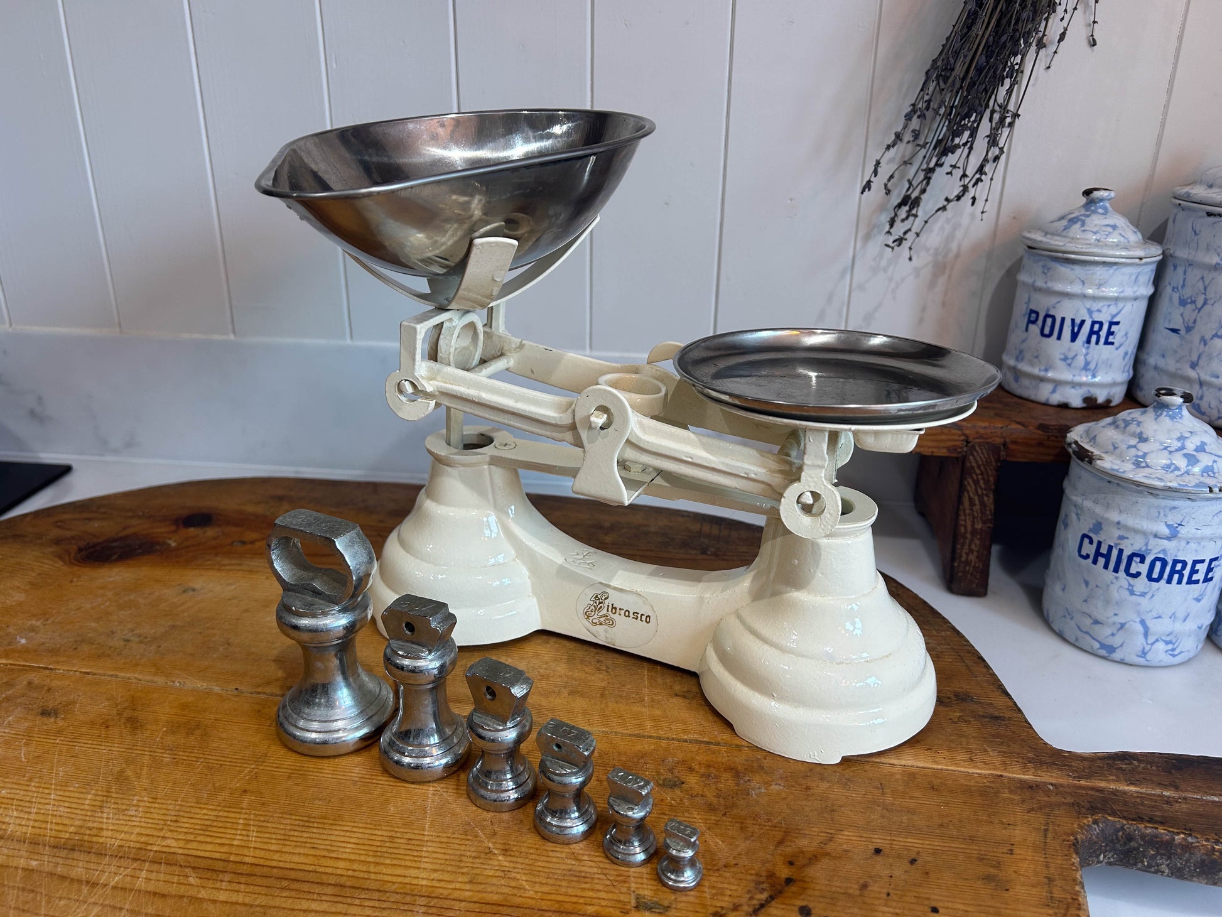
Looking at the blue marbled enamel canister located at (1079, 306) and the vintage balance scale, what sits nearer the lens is the vintage balance scale.
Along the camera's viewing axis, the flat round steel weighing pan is 678 mm out.
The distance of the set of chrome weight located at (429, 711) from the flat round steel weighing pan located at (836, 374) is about 256 mm.
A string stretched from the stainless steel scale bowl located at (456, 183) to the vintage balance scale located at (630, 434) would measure 143 mm.
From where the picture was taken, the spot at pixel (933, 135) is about 871 mm away.
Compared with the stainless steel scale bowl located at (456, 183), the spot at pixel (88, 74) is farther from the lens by 322 mm.
